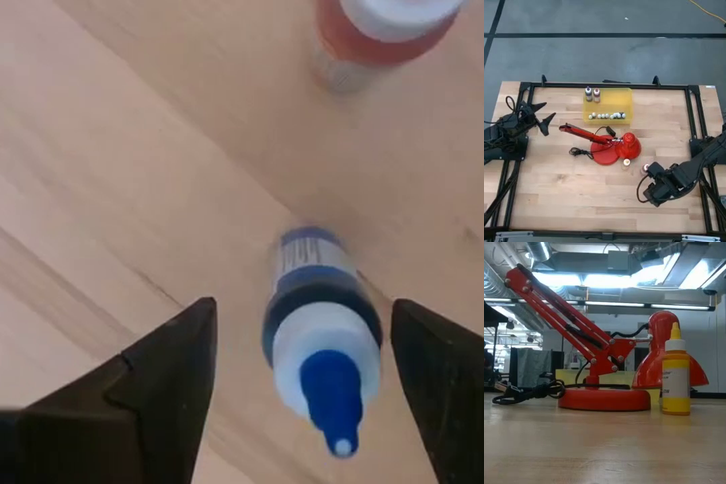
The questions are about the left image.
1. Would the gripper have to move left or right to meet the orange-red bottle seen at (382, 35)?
Right
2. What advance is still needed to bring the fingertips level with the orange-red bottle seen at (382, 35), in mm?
Roughly 8 mm
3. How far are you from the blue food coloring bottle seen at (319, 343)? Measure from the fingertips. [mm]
Roughly 11 mm
